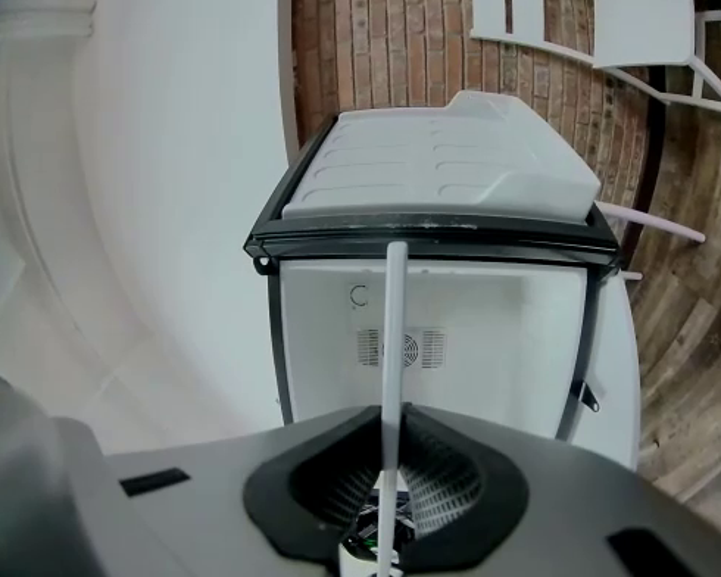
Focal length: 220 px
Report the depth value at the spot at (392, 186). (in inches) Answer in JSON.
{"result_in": 10.9}
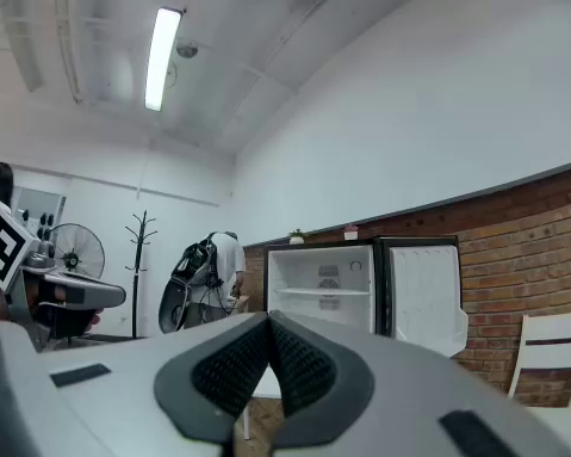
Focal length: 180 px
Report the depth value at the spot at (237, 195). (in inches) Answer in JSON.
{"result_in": 105.9}
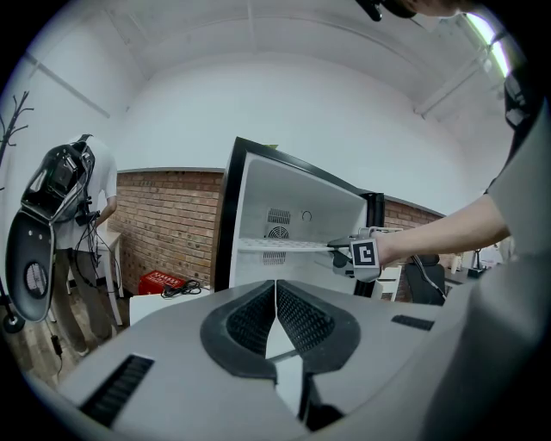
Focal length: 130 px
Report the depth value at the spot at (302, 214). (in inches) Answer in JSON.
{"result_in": 19.6}
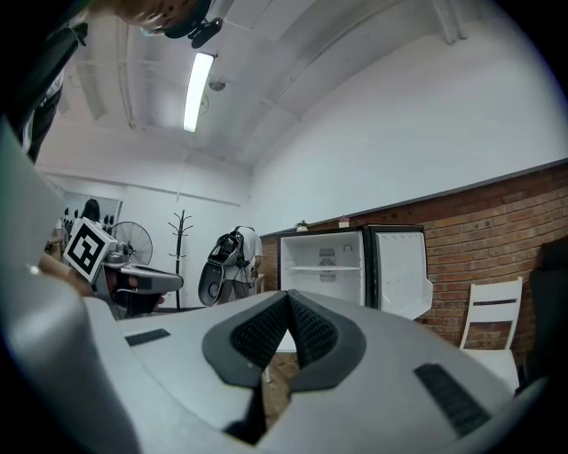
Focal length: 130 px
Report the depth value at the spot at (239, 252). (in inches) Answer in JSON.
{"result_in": 53.7}
